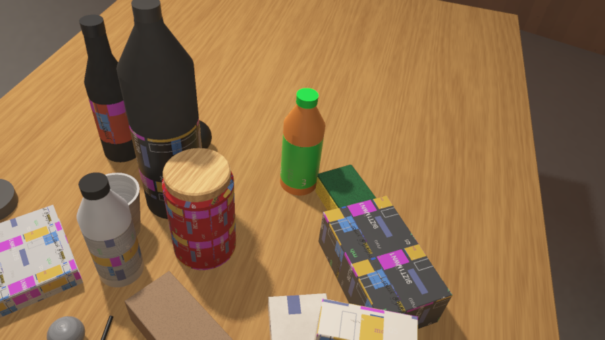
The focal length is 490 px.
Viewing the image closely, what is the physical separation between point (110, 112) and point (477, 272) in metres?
0.571

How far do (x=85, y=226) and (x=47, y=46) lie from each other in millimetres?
2099

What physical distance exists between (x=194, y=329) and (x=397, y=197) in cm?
37.8

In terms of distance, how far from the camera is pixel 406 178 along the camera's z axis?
80.6 cm

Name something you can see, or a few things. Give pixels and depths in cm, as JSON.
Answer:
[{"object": "jar", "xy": [200, 208], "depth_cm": 55.9}, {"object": "bottle", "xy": [157, 98], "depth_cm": 55.7}]

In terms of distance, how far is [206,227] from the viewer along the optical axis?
58.7cm

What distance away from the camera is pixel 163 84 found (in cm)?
54.8

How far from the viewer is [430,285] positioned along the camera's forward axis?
1.920 feet

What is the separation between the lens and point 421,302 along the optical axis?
0.568 metres

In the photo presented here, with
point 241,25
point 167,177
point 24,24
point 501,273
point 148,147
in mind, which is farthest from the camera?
point 24,24

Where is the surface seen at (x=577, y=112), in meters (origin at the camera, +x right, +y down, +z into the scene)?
(1.265, -0.265, 2.254)

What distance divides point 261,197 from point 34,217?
0.312m

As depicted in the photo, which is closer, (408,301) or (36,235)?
(408,301)

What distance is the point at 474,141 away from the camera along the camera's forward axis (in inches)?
34.92

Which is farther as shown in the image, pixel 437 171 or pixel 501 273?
pixel 437 171

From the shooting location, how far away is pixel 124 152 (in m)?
0.770

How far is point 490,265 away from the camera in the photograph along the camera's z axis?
0.696 meters

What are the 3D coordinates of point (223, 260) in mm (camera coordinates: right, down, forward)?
(-105, 121, 652)
